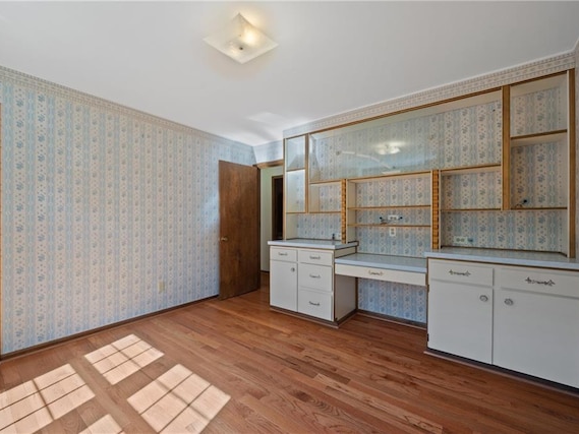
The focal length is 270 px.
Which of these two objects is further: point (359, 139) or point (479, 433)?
point (359, 139)

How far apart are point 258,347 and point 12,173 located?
2.58 metres

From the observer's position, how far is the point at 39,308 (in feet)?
7.64

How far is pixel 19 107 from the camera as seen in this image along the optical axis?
7.35 feet

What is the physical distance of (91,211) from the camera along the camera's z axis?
2670mm

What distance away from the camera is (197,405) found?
171 centimetres

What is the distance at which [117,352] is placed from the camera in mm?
2344

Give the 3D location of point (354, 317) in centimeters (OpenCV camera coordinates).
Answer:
(76, 119, 319)

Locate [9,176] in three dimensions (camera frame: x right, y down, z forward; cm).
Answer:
(-233, -34, 217)

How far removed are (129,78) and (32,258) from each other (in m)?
1.80

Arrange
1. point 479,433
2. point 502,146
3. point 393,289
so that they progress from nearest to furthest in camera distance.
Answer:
point 479,433
point 502,146
point 393,289

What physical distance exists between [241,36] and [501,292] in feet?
8.50

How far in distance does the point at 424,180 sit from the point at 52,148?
3.66 metres

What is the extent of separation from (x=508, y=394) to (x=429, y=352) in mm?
566

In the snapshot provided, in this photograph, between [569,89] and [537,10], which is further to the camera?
[569,89]

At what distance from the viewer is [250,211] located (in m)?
4.36

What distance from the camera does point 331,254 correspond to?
2905 millimetres

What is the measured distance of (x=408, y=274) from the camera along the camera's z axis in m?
2.47

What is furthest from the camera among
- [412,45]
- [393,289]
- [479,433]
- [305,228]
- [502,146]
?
[305,228]

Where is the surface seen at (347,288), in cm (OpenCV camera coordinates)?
(67, 82, 313)

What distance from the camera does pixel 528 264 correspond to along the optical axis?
1.95 m

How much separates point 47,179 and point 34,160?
7.2 inches

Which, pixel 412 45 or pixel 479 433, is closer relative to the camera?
pixel 479 433
